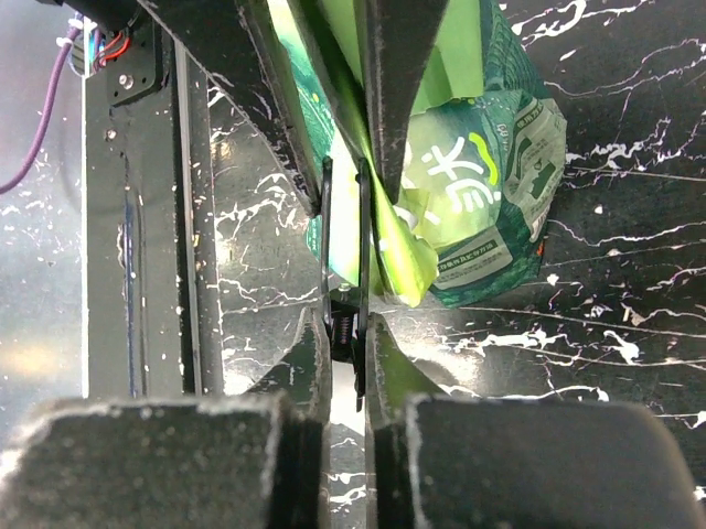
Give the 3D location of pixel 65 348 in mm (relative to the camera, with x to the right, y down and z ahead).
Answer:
(-295, 81, 433)

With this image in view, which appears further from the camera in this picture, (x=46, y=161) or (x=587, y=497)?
(x=46, y=161)

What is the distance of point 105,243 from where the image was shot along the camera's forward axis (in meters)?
0.425

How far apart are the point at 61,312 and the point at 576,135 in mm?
493

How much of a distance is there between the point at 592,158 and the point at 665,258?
71 mm

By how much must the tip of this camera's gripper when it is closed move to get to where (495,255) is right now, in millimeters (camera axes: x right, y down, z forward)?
(77, -27, 84)

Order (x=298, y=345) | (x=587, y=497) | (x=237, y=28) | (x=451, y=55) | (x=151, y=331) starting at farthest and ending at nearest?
(x=151, y=331) → (x=451, y=55) → (x=298, y=345) → (x=237, y=28) → (x=587, y=497)

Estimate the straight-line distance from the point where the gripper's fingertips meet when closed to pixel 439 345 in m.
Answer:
0.150

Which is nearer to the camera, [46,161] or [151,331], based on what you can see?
[151,331]

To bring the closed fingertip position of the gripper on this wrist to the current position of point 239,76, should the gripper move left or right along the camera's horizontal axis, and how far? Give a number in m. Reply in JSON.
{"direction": "left", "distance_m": 0.024}

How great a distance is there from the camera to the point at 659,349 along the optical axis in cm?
23.6

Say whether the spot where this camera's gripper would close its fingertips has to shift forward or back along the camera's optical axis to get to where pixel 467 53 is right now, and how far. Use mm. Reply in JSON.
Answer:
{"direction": "forward", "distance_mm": 24}

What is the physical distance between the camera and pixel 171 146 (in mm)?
405

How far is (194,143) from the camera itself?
1.312 ft

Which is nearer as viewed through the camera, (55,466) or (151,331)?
(55,466)

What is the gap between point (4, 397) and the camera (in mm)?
465

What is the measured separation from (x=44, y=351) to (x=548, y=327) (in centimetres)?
48.3

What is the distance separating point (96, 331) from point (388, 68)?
0.426 metres

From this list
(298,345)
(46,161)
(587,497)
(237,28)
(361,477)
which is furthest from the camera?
(46,161)

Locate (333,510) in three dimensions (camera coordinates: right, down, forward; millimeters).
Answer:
(-17, 171, 303)

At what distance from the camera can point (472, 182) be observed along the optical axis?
16.8 centimetres

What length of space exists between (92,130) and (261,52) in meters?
0.457

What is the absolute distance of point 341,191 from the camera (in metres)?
0.149

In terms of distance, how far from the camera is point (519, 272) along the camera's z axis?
25.3 centimetres

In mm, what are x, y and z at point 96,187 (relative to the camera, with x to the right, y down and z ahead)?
(-268, -84, 440)

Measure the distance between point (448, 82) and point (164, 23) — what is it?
0.120m

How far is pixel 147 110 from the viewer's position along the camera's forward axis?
0.423 m
